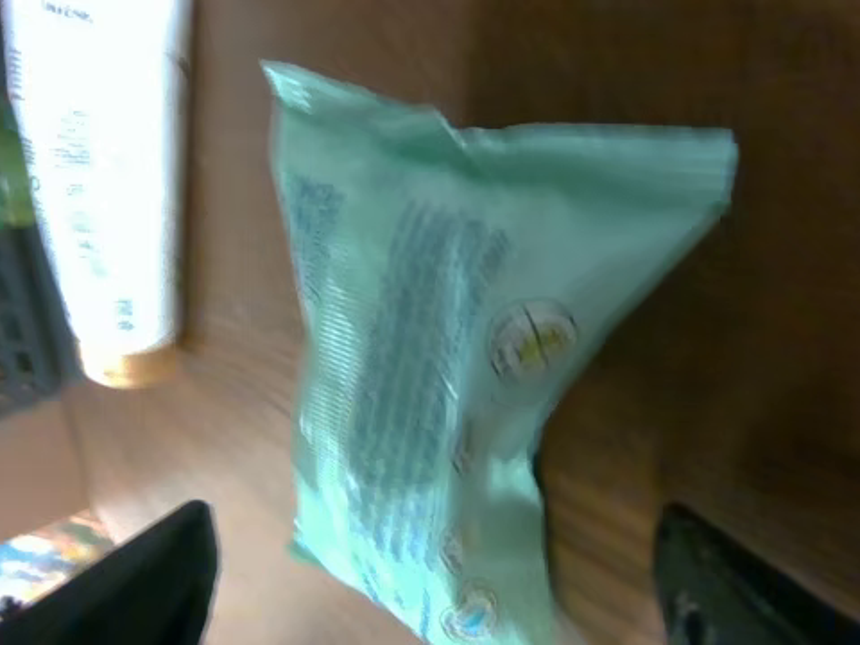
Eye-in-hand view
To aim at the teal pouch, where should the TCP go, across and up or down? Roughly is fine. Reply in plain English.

The lateral and vertical move bringing the gripper in line with the teal pouch is 1 cm right and 5 cm up.

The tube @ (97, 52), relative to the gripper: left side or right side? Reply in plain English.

To bring the tool in line with the tube @ (97, 52), nudge it left.

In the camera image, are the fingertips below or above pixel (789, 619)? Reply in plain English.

The fingertips appear above pixel (789, 619) in the camera image.

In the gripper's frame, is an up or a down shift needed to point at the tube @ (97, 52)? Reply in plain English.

For pointing at the tube @ (97, 52), the required vertical shift in the end effector's frame is up.

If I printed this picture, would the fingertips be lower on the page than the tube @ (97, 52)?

Yes.

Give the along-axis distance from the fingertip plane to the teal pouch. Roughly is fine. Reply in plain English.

Along the gripper's pointing direction, the teal pouch lies ahead of the fingertips by 1 cm.

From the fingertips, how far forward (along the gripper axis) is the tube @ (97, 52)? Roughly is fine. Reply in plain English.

The fingertips would draw even with the tube @ (97, 52) after a forward move of 16 cm.

